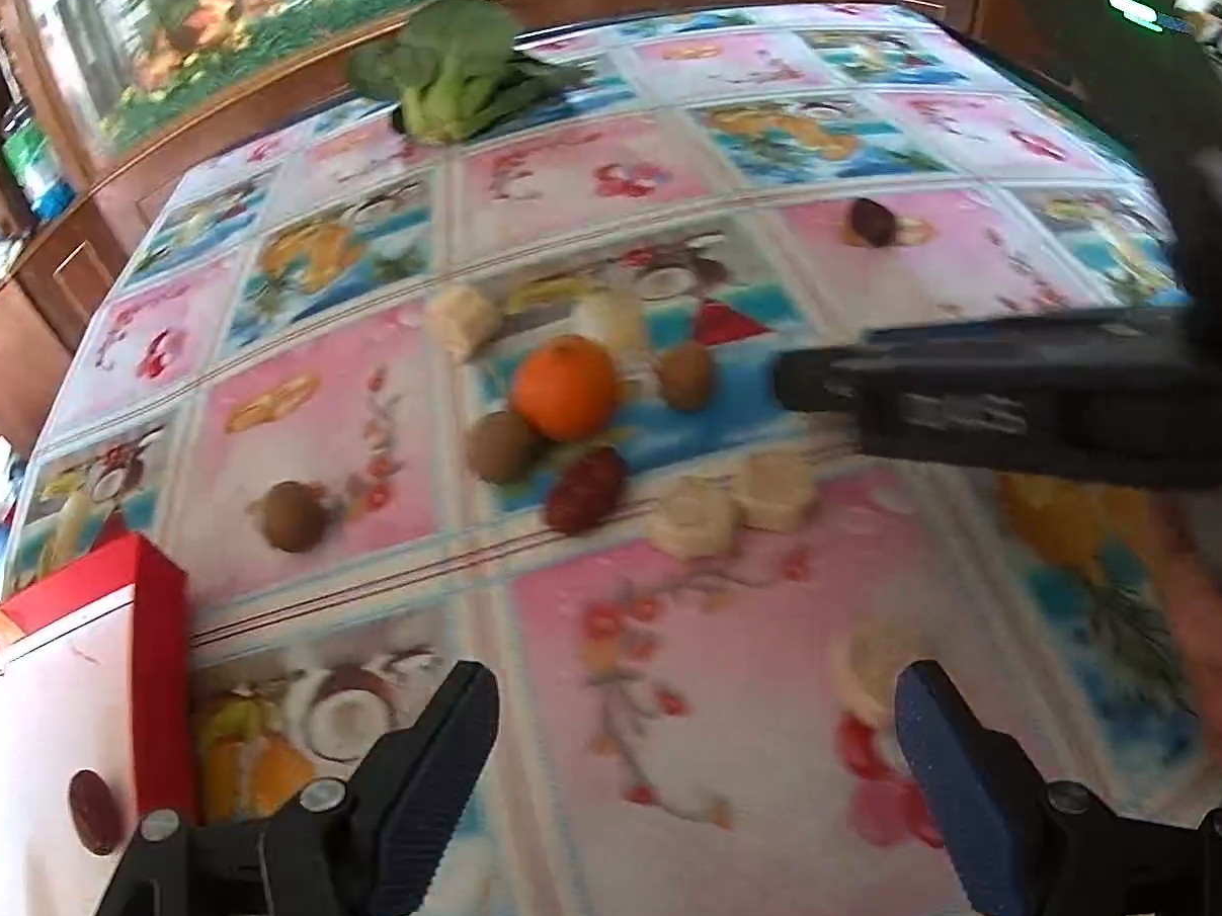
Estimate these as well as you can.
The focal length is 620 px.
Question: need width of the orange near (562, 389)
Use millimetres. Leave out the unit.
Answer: 32

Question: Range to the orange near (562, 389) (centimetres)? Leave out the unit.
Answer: 18.1

